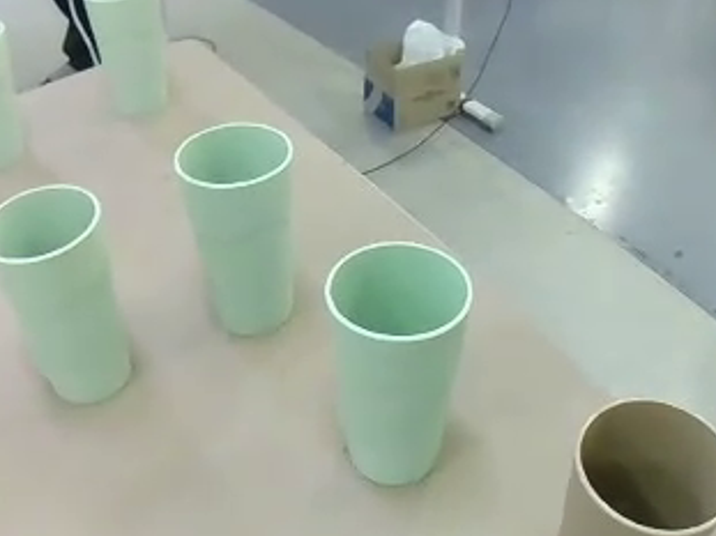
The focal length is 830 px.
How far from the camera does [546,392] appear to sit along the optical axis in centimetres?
63.2

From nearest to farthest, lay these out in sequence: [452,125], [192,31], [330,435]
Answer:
[330,435] < [452,125] < [192,31]

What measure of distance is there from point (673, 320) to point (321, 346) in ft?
5.188

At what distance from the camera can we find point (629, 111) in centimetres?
278.9

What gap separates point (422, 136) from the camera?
8.643 ft

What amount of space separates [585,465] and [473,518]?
141 millimetres

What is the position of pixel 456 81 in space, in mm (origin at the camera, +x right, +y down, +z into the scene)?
(313, -600, 2570)

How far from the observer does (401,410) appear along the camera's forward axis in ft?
1.648

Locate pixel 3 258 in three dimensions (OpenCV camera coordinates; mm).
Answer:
(-237, -12, 517)

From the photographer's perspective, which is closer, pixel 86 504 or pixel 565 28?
pixel 86 504

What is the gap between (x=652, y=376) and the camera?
1.869 metres

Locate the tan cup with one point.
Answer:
[641, 523]

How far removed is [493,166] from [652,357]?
33.36 inches

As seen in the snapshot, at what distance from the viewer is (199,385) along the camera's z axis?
0.640 m

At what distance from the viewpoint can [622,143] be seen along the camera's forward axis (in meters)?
2.625

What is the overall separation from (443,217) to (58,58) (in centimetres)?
170.5

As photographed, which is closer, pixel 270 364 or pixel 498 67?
pixel 270 364

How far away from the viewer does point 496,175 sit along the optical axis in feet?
8.087
